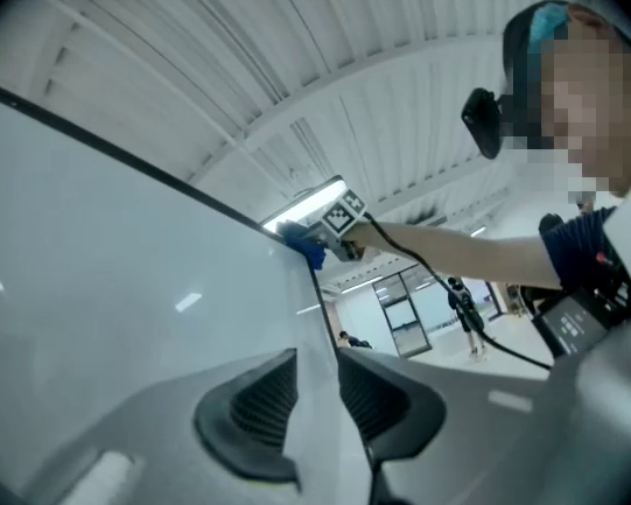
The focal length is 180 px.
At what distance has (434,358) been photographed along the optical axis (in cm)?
338.1

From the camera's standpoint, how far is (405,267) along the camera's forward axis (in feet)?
16.536

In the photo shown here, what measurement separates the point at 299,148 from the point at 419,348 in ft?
18.086

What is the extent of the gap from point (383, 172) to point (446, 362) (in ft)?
13.005

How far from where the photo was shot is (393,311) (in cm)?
486.2

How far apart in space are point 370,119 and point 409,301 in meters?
4.901

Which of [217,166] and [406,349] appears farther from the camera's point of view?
[406,349]

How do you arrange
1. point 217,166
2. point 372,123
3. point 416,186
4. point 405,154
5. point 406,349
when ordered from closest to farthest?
point 217,166 < point 372,123 < point 405,154 < point 416,186 < point 406,349

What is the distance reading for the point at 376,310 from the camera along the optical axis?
4.895 meters

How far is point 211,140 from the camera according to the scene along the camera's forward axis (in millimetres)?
1036

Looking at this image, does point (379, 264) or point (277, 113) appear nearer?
point (277, 113)

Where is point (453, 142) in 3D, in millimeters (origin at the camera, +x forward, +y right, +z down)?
(1603, 1597, -1298)

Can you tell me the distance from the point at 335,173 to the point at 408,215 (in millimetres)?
1758

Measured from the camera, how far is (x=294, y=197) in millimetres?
1771

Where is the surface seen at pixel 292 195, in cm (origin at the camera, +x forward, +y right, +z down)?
(174.4, -23.2, -58.1)

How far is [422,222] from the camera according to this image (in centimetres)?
282.3

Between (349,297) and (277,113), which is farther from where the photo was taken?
(349,297)

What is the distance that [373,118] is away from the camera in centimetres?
124.0

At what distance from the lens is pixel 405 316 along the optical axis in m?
4.684

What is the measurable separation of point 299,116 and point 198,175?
872 mm

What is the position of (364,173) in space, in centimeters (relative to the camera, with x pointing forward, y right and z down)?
(175.9, 51.4, -83.5)

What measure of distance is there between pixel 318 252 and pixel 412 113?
168.4 centimetres

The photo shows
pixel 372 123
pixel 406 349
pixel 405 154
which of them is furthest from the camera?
pixel 406 349
